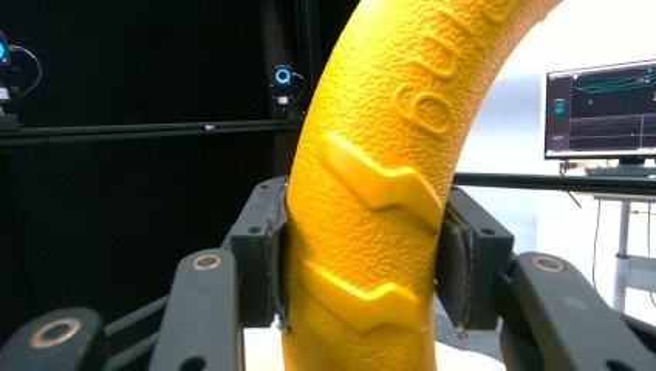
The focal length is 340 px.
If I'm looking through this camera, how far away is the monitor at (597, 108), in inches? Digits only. 49.9
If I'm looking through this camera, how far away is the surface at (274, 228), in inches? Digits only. 3.0
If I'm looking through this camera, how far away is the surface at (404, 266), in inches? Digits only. 2.9
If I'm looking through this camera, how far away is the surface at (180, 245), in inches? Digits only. 43.9
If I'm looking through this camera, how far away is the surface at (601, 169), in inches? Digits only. 51.0
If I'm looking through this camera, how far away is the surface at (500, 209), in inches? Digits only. 59.7
